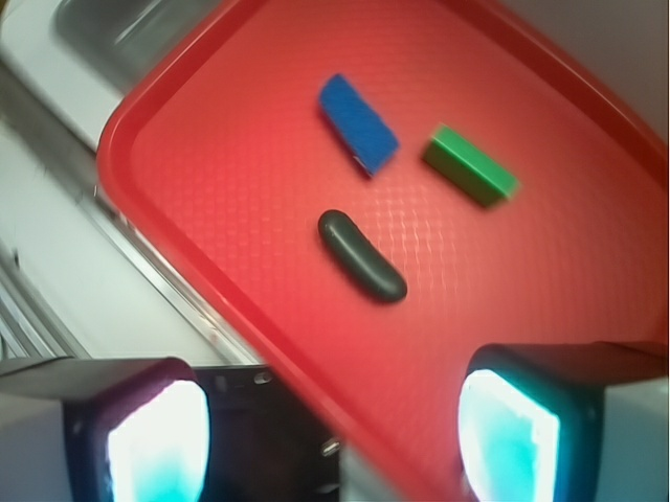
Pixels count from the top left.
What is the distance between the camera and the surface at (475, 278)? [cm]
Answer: 24.1 cm from the camera.
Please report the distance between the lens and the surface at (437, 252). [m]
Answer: Its depth is about 0.244 m.
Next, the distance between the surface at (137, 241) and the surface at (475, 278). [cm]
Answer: They're about 24.2 cm apart.
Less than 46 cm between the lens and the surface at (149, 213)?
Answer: Yes.
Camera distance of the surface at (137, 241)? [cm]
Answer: It's 24.4 cm away.
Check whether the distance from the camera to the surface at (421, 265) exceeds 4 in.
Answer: Yes.
